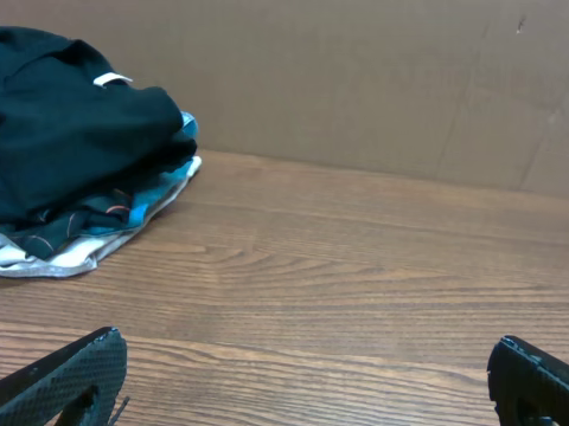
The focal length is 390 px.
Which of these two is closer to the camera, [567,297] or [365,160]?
[567,297]

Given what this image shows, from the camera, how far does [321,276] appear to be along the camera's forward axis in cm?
37.9

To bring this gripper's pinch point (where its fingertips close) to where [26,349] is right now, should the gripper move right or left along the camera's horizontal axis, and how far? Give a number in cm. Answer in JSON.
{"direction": "left", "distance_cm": 18.6}

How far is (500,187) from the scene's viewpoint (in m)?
0.613

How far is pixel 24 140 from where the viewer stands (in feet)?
1.038

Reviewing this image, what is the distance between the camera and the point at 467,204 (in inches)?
21.73

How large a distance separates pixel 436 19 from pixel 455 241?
0.295 m

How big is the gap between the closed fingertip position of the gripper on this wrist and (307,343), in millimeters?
223

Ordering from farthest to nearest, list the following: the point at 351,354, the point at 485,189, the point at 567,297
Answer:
1. the point at 485,189
2. the point at 567,297
3. the point at 351,354

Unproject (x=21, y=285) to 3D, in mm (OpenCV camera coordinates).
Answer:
(-218, 61, 333)

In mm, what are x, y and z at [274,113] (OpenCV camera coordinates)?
(-14, -151, 582)

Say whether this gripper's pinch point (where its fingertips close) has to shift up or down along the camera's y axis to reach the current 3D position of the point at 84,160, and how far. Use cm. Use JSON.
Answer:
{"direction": "up", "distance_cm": 7.7}

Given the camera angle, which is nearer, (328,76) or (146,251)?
(146,251)

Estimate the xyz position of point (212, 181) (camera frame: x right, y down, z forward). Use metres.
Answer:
(-0.096, -0.042, 0.528)

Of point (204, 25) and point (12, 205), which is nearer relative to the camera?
point (12, 205)

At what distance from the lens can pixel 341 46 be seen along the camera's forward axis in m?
0.524

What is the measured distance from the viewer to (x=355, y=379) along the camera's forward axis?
0.281 m

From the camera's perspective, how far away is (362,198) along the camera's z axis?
20.97 inches

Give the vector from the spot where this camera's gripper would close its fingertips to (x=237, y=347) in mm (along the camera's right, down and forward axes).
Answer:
(-41, 69, 202)

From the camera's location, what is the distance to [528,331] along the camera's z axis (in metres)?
0.337

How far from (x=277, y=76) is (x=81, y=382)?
52.7cm

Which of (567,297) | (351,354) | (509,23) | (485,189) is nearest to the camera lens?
(351,354)

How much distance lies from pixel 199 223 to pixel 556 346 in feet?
1.219

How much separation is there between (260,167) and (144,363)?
356 mm

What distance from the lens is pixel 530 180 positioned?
60.3 cm

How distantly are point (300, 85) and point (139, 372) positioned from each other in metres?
0.428

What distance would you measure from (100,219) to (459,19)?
1.621 feet
